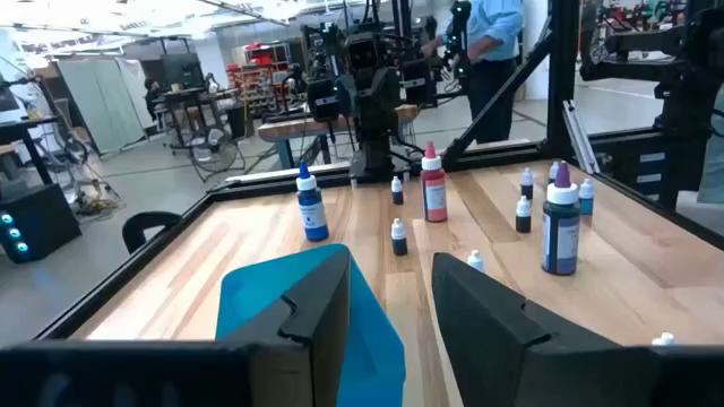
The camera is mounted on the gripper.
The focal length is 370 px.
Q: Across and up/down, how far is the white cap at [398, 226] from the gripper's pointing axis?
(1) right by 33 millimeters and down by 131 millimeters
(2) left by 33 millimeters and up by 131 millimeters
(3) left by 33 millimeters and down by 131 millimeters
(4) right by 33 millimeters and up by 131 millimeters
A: (1)
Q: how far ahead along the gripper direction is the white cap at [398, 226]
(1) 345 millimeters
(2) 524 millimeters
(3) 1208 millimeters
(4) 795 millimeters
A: (1)
